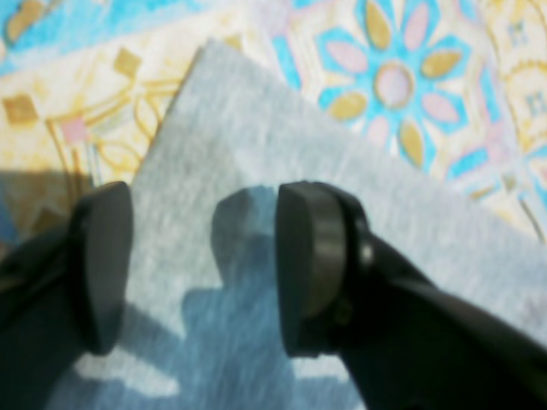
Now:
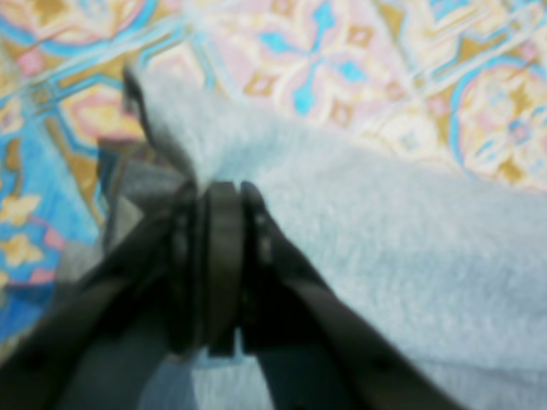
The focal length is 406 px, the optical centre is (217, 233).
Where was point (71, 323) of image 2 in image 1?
on the gripper
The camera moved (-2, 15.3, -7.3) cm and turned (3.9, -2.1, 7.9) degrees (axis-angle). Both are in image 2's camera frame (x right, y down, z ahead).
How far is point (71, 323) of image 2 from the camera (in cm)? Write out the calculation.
Match in image 1: it moves with the camera, so can't triangulate
Depth ≈ 7.0 cm
